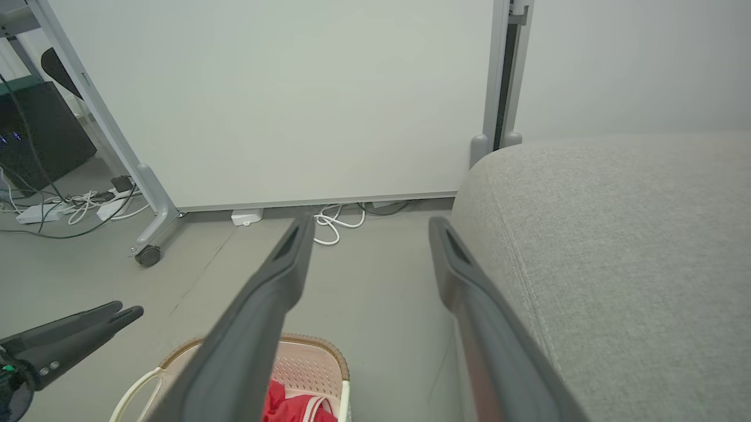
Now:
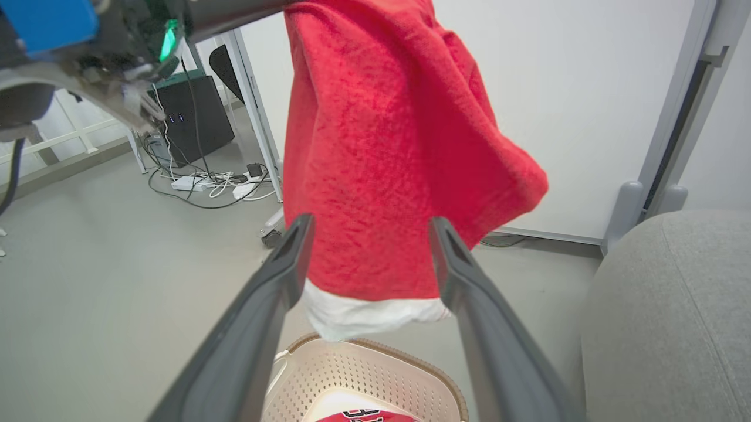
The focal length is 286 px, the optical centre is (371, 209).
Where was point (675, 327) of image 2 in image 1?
[488, 243]
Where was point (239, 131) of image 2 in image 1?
[103, 144]
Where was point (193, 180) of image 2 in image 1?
[43, 209]
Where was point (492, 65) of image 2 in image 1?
[338, 39]
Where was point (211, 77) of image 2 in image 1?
[52, 84]
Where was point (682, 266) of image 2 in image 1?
[494, 192]
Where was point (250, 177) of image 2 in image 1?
[117, 193]
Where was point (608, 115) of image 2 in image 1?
[447, 77]
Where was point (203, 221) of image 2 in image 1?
[62, 253]
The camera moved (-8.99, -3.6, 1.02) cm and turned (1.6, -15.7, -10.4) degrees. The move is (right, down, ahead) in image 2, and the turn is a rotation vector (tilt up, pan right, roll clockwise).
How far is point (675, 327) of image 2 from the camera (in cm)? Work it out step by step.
In image 1: (488, 243)
Lens distortion: too large to triangulate
Depth by eye: about 24.3 cm
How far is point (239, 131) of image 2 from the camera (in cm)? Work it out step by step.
In image 1: (103, 144)
Lens distortion: too large to triangulate
Depth by eye: about 239.5 cm
